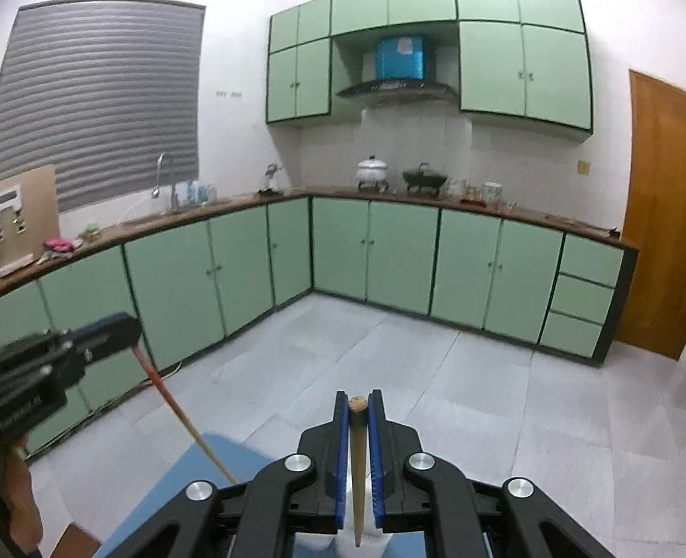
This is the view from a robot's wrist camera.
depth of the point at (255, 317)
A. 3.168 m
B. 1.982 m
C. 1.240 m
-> B
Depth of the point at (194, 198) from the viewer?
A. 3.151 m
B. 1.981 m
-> B
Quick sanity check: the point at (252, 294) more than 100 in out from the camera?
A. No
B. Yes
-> A
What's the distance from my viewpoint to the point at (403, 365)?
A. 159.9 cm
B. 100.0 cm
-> A
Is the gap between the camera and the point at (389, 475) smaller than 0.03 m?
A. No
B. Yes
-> A
